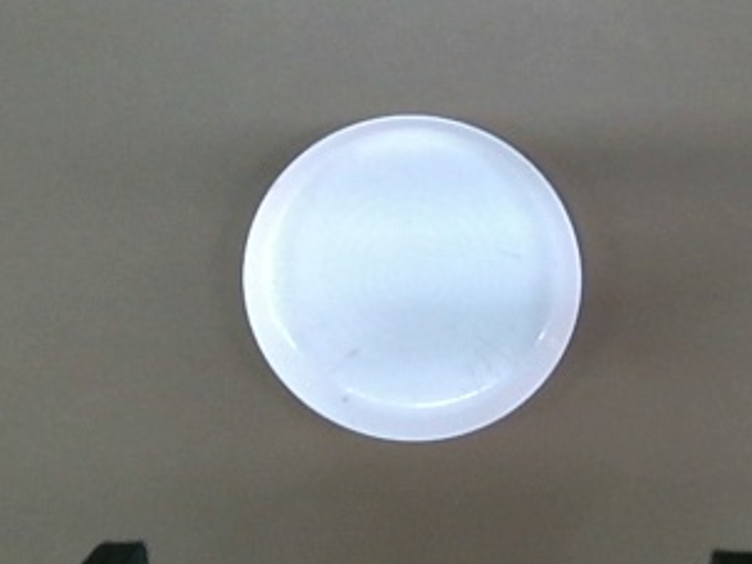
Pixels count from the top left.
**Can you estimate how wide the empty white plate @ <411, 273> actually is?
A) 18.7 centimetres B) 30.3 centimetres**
A

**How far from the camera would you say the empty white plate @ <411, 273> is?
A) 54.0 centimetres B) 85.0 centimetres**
A

